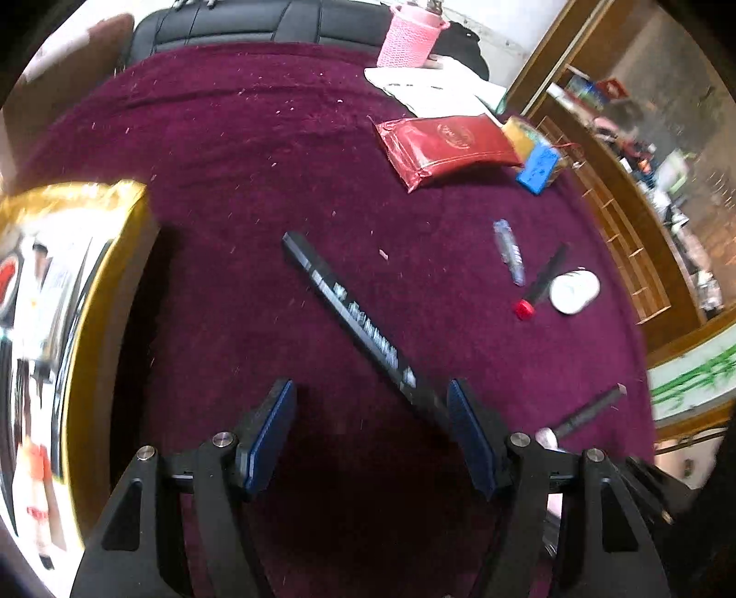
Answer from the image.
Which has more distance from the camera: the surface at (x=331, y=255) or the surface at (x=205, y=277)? the surface at (x=331, y=255)
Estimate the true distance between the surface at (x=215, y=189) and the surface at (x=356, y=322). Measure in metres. 0.137 m
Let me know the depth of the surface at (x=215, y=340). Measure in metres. 0.126 m
